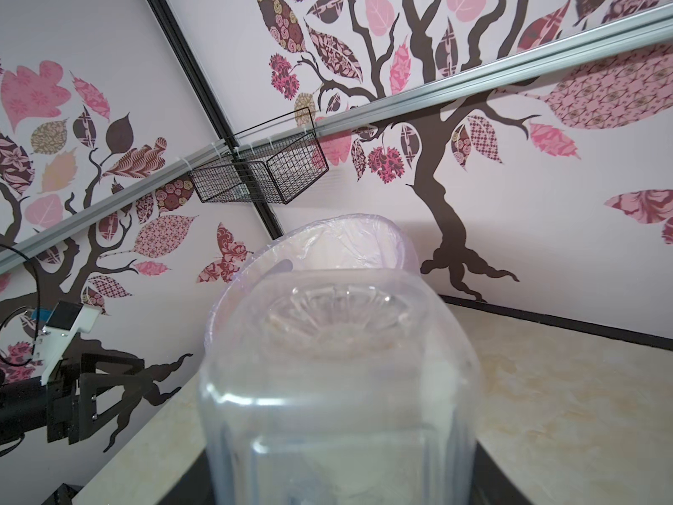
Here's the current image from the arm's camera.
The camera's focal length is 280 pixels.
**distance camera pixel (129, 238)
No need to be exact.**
Maybe 28in.

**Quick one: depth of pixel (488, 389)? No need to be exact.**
Around 18in.

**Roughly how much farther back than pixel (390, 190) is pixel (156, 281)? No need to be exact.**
Pixel (156, 281) is 5in farther back.

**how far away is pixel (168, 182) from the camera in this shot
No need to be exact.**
Approximately 29in.

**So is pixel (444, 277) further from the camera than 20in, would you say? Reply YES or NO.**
YES

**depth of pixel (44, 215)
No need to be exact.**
Estimated at 23in.

